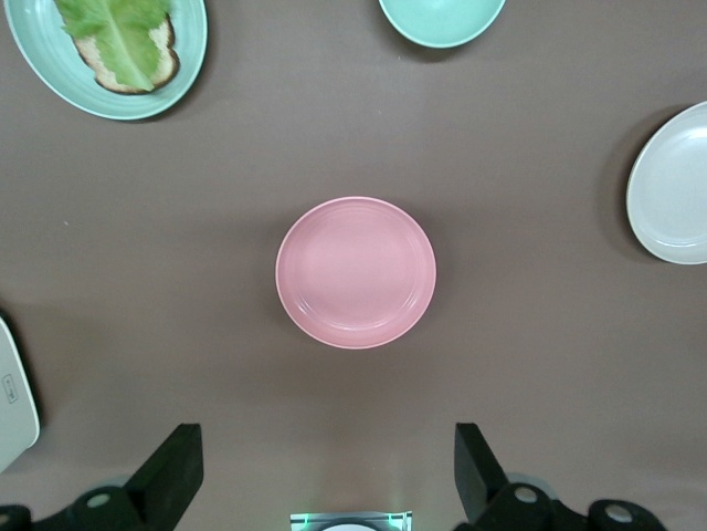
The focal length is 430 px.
the pink plate distance from viewpoint (centimetres): 55.1
the point at (255, 303) distance from lens (centimetres): 56.2
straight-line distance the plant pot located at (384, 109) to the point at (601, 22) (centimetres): No plant pot in view
